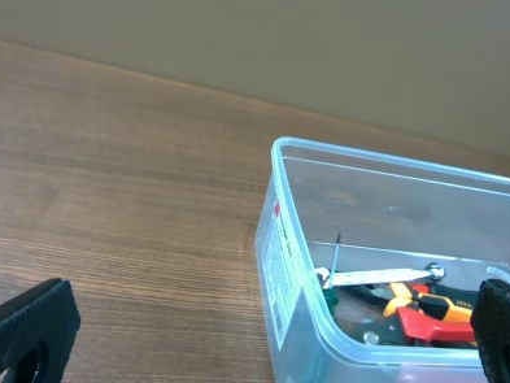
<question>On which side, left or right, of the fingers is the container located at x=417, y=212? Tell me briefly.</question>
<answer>Easy: right.</answer>
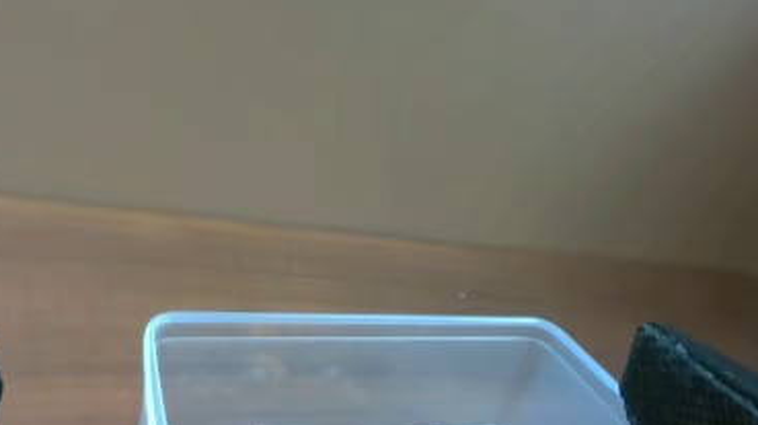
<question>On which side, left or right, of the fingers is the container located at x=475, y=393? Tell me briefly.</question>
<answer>Easy: right.</answer>
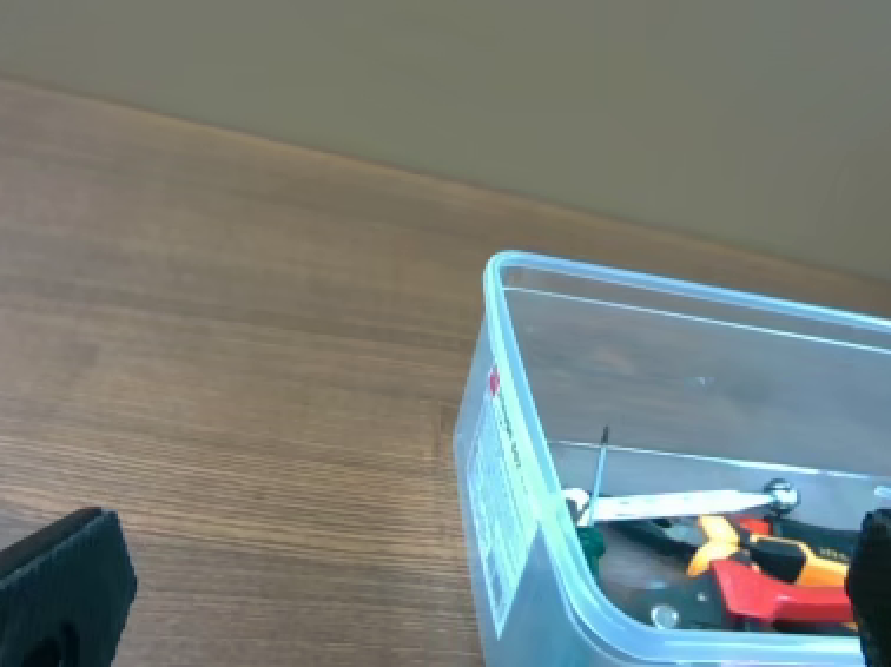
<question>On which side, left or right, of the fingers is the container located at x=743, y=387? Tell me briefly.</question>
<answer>Easy: right.</answer>
